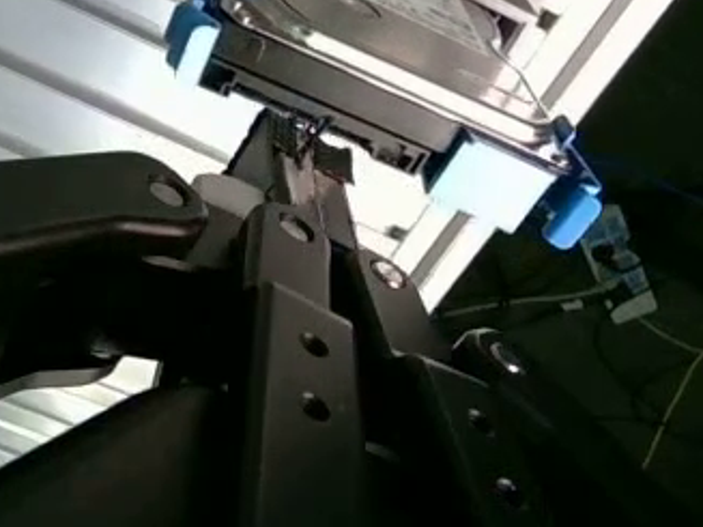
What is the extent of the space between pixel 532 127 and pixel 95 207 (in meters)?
0.153

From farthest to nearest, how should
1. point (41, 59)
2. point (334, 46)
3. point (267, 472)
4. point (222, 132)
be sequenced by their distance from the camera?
point (222, 132) → point (41, 59) → point (334, 46) → point (267, 472)

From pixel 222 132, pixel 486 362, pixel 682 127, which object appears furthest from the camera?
pixel 682 127

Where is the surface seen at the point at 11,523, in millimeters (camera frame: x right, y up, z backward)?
(-26, -20, -64)

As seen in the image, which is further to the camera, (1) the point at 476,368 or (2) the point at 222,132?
(2) the point at 222,132

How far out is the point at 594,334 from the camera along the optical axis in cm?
151.7

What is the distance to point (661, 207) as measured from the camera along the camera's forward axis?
4.515 ft

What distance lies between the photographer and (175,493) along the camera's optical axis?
0.076m

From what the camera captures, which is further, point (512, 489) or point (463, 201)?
point (463, 201)

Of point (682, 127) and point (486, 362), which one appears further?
point (682, 127)

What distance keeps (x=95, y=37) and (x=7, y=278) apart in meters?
0.291

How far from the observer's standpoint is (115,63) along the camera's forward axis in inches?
14.16

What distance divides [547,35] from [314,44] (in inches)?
7.40

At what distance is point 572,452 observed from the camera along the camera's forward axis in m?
0.110

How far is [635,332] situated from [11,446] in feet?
4.032

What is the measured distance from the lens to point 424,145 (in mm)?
221

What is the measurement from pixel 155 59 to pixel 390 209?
0.131 metres

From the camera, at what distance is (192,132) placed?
38.1cm

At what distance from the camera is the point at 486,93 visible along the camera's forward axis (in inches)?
9.05

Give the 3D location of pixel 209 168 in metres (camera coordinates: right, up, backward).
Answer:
(-0.067, 0.044, -0.392)

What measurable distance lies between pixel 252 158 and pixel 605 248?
1.320 m

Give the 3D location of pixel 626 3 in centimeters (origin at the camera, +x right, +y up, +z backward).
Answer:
(11.2, 10.7, -36.2)

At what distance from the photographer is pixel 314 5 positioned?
0.222 m
